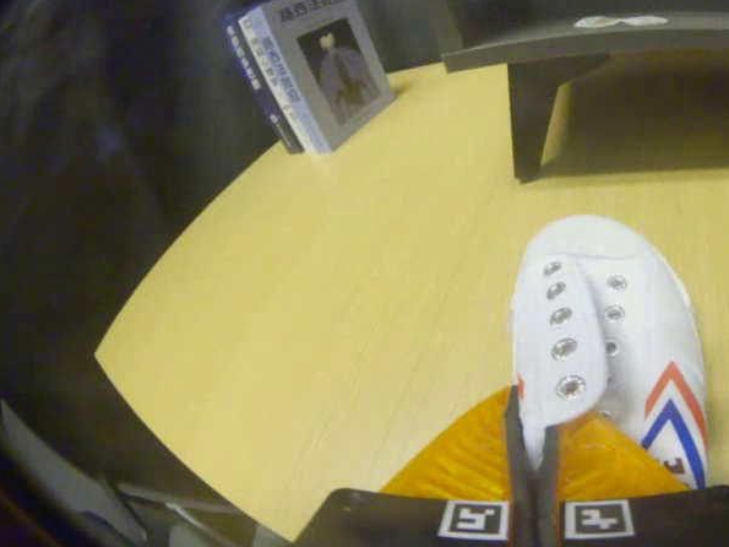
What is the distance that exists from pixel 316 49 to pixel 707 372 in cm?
52.6

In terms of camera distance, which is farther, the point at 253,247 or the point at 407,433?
the point at 253,247

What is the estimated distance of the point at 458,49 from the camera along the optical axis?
0.192 metres

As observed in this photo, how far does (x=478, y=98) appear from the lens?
419 millimetres

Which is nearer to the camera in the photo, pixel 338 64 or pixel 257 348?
pixel 257 348

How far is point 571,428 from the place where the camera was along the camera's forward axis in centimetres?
10.5

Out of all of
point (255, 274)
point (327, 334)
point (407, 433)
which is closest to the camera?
point (407, 433)

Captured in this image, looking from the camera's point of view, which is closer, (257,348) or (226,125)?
(257,348)

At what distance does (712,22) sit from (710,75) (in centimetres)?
22.6

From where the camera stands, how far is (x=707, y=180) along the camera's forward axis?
17.7 cm

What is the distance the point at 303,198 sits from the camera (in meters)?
0.431

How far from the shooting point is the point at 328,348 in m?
0.255

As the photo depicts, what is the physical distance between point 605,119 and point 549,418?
296 millimetres

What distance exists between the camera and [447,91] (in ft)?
1.566

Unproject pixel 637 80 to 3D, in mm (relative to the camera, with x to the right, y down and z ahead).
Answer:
(259, -231, 293)

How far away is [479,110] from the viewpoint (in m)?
0.392

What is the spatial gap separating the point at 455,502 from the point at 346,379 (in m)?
0.159

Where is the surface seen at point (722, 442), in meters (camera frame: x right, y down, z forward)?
(0.128, 0.085, 0.099)

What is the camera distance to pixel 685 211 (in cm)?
17.4

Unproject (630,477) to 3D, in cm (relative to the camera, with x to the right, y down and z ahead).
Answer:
(6.1, 6.5, 7.6)

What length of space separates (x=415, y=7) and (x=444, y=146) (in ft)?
1.550

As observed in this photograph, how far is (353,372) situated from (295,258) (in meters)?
0.148

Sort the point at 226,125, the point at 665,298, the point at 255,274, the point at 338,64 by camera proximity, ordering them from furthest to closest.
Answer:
the point at 226,125, the point at 338,64, the point at 255,274, the point at 665,298
